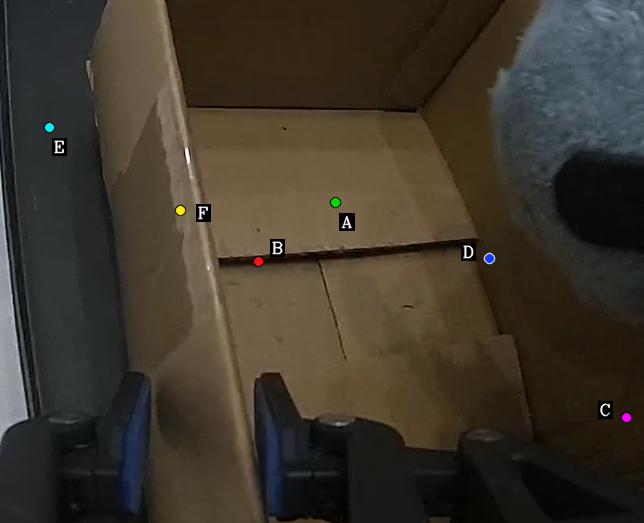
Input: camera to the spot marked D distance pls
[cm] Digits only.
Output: 27.4
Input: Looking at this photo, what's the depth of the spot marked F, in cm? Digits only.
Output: 14.5
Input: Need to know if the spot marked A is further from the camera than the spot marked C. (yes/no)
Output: yes
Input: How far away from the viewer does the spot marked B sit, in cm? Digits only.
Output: 24.7
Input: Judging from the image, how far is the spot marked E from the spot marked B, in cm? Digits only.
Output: 9.8
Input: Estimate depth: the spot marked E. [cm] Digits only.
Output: 24.8
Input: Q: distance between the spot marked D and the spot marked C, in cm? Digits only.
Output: 9.1
